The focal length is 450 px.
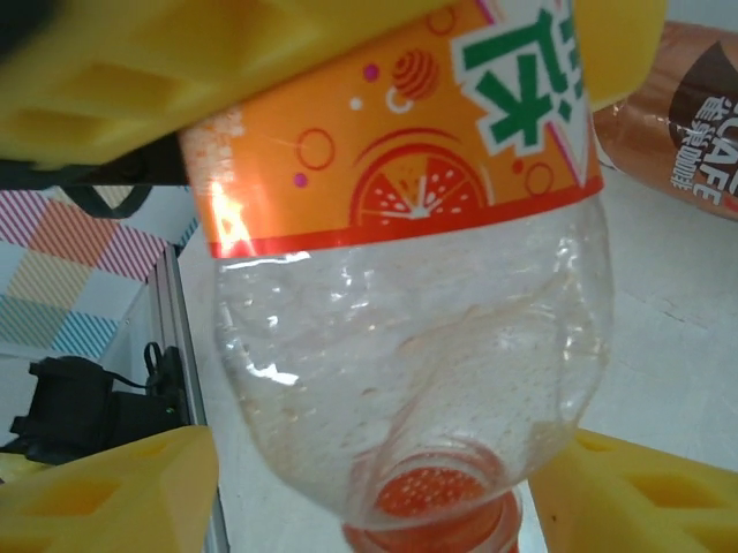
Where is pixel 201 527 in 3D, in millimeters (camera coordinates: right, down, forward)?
(-31, 48, 86)

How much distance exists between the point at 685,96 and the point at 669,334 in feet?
0.306

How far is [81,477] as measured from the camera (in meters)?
0.070

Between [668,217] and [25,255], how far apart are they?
72.8 centimetres

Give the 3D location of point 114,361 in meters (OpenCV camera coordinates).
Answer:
(-0.387, 0.129, 0.699)

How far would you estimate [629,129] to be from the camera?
0.565ft

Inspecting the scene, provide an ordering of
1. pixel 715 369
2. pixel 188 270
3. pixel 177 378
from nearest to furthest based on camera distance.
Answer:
pixel 715 369 → pixel 177 378 → pixel 188 270

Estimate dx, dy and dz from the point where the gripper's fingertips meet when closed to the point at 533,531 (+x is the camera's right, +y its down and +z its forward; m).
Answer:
(0.073, 0.077, 0.105)

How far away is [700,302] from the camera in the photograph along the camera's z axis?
181mm

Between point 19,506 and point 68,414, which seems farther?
point 68,414

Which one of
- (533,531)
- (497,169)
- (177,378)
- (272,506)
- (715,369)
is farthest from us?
(177,378)

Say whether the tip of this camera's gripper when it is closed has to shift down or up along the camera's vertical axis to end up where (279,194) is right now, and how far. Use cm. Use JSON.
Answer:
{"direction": "up", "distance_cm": 4.5}

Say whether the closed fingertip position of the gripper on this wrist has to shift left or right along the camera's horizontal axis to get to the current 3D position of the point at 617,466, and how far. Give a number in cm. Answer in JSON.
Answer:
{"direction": "right", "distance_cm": 3.8}

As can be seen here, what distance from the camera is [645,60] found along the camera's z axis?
7.3 cm

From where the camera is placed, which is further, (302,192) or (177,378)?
(177,378)

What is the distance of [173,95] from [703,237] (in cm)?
21.5

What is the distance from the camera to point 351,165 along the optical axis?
5.0cm

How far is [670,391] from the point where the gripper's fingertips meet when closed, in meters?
0.149

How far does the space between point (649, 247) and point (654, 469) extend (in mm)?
162

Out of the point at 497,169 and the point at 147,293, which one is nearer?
the point at 497,169

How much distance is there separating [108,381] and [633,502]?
485 mm

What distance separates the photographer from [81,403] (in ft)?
1.318

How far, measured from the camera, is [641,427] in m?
0.182

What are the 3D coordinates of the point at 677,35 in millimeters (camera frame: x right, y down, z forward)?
(110, -85, 158)

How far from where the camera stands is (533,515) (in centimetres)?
20.0

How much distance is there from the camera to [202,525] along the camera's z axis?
0.087 metres

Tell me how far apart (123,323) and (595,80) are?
78.3 centimetres
